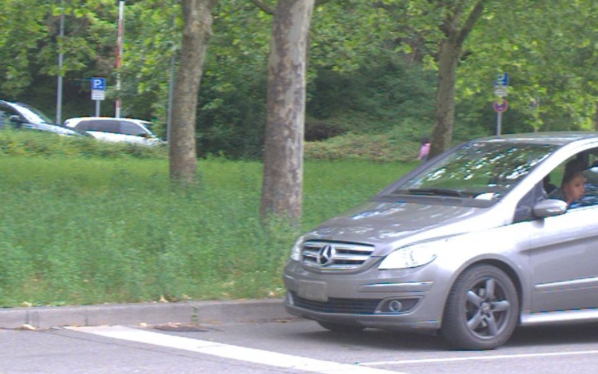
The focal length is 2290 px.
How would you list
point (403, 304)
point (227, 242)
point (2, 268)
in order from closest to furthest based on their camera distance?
point (403, 304), point (2, 268), point (227, 242)

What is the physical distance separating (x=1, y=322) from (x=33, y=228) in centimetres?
319

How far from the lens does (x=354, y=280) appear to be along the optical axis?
54.1 feet

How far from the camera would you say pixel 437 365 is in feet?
50.4

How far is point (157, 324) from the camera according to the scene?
696 inches

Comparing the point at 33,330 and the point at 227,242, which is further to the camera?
the point at 227,242

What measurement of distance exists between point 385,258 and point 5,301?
3.02 m

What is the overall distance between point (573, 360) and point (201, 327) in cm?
320

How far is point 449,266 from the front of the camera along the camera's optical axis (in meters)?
16.1

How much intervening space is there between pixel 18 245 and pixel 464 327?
12.3 feet

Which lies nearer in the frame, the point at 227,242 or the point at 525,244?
the point at 525,244

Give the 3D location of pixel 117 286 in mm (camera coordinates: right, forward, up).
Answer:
(-1440, 18099, -785)

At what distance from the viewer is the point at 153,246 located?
2002 centimetres

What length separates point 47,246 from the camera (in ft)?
63.2

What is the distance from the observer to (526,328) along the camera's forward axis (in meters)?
16.5

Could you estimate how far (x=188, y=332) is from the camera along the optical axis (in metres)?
17.4

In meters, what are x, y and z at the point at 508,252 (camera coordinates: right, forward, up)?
(1.51, 16.46, -0.47)

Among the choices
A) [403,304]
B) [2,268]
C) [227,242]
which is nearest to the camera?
[403,304]

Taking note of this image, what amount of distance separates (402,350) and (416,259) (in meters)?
0.65

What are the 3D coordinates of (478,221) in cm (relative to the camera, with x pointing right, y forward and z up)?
(129, 1653, -24)

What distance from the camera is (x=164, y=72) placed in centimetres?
5549

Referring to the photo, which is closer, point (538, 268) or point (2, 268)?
point (538, 268)

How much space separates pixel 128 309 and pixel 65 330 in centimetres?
66
